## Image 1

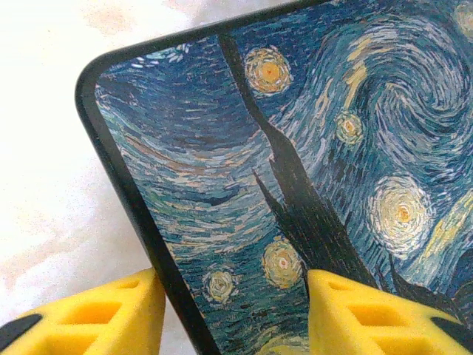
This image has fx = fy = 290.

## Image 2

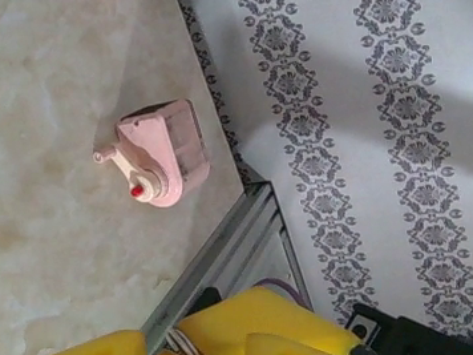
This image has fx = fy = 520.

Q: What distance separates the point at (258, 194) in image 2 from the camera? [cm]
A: 72.1cm
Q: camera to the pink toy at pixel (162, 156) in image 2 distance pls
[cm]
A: 46.0cm
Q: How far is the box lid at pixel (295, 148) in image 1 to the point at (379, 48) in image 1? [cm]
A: 5.4cm
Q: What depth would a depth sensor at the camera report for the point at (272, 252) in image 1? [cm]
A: 9.2cm
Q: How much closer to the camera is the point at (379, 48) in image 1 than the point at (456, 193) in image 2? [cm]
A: 54.9cm
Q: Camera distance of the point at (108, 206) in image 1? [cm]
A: 15.6cm
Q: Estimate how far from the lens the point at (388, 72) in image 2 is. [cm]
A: 61.9cm
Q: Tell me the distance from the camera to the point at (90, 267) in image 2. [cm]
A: 42.9cm
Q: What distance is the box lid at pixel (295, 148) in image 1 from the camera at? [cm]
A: 9.7cm
